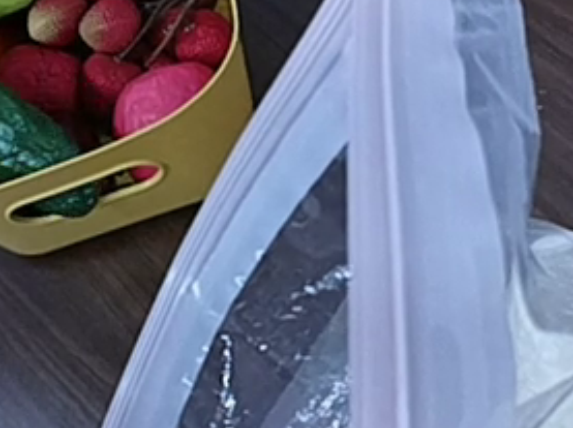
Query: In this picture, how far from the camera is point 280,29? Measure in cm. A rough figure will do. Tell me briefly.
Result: Close to 47 cm.
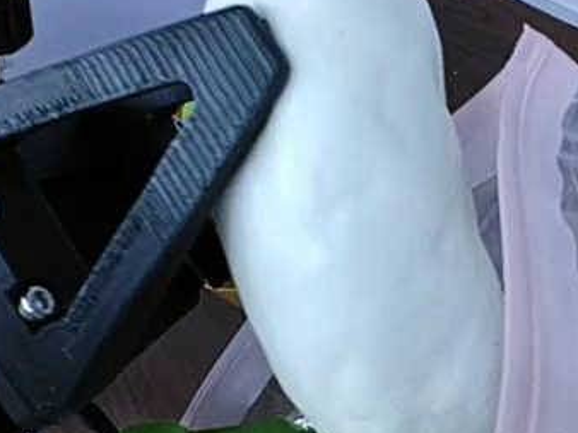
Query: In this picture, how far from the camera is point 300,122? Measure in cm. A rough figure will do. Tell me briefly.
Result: Close to 9 cm.
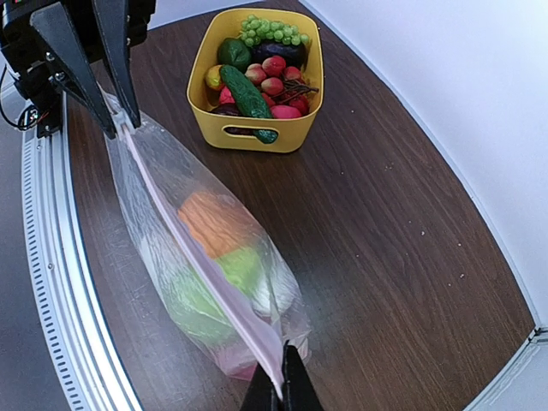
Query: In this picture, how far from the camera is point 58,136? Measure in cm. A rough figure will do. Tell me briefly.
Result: Close to 49 cm.
